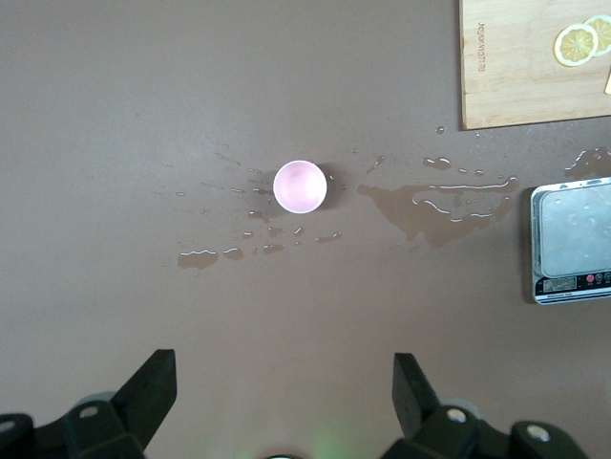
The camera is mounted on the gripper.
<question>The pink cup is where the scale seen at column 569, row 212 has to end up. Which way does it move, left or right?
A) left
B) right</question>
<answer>A</answer>
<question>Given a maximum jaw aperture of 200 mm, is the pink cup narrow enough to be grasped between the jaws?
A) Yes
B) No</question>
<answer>A</answer>
